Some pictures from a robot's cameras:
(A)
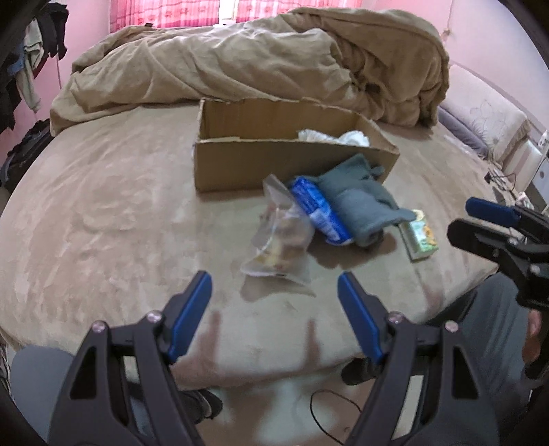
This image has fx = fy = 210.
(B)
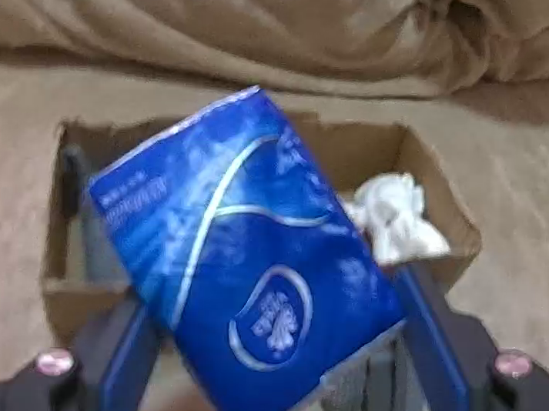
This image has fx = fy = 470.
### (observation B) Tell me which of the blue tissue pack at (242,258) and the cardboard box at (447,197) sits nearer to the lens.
the blue tissue pack

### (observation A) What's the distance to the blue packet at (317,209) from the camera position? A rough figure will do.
7 in

